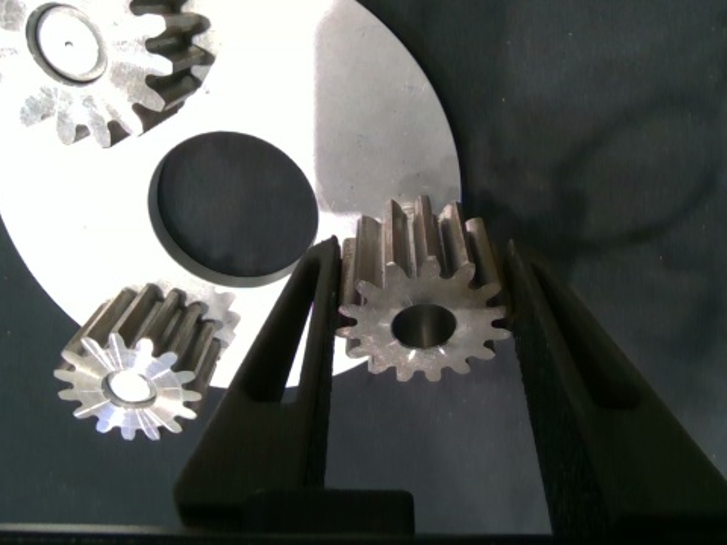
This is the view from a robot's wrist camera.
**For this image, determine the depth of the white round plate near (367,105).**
13.6 cm

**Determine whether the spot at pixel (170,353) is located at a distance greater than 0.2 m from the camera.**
No

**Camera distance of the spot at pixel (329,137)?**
14.0 cm

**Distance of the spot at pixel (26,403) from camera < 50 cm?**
Yes

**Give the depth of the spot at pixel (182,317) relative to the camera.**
15.7 cm

